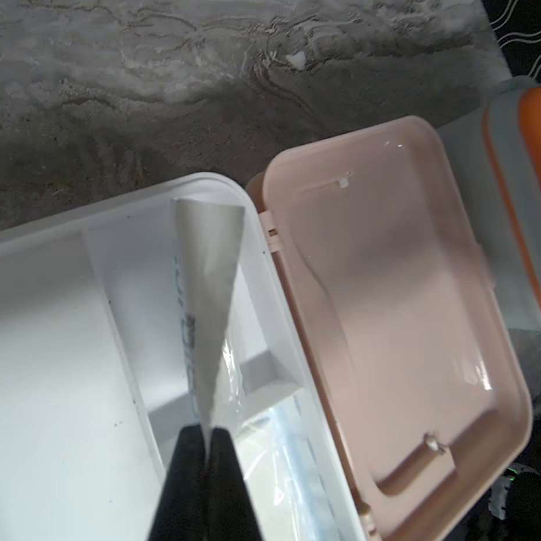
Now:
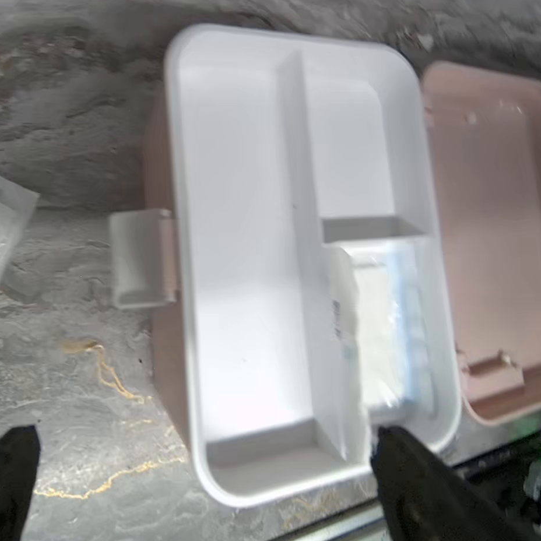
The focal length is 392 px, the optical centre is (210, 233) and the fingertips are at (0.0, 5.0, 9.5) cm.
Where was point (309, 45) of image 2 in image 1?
[91, 219]
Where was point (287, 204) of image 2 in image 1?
[126, 401]
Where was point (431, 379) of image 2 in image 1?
out of view
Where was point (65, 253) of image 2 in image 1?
out of view
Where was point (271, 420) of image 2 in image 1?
out of view
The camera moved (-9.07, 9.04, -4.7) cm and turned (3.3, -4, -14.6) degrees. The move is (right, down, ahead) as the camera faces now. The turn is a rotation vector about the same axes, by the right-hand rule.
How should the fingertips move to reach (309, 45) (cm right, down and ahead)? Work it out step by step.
Same point in image 1: (91, 219)
Lens distortion: small
Without the rotation = (91, 219) rotated by (-3.3, 4, 14.6) degrees = (125, 216)
Shift in x = 125 - 309 = -184 px
Pixels from centre = 125 - 210 = -85 px
Depth = (focal length · move right - pixels from centre · move ahead) / shift = (392 · (-9.07) - (-85) · (-4.7)) / (-184) = (-3555.44 - 399.5) / (-184) = -3954.94 / (-184) = 21.5 cm
Right of the camera ≈ 5.5 cm
Down from the camera ≈ -9.7 cm
Offset = (right, down, depth) - fingertips = (5.5, -9.7, 21.5) - (0.0, 5.0, 9.5) = (5.5, -14.7, 12.0) cm
Would closing now pinch that exact spot? no
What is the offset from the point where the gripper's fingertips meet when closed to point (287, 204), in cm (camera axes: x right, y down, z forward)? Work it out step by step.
Same point in image 1: (126, 401)
Lens distortion: small
Without the rotation = (126, 401) rotated by (-3.3, 4, 14.6) degrees = (110, 401)
Shift in y = 401 - 204 = 197 px
Pixels from centre = 401 - 233 = 168 px
Depth = (focal length · move down - pixels from centre · move ahead) / shift = (392 · 9.04 - 168 · (-4.7)) / 197 = (3543.68 - (-789.6)) / 197 = 4333.28 / 197 = 22.0 cm
Right of the camera = (x - centre x) · depth / focal length = (287 - 210) · 22.0 / 392 = 4.3 cm
Down from the camera = (y - centre y) · depth / focal length = (204 - 233) · 22.0 / 392 = -1.6 cm
Offset = (right, down, depth) - fingertips = (4.3, -1.6, 22.0) - (0.0, 5.0, 9.5) = (4.3, -6.6, 12.5) cm
Would closing now pinch that exact spot? no
